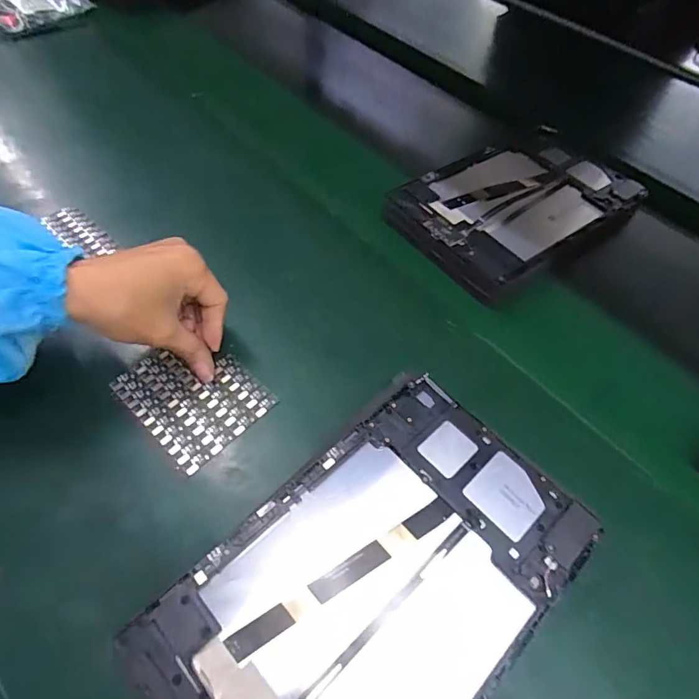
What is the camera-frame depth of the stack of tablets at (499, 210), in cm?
46.9
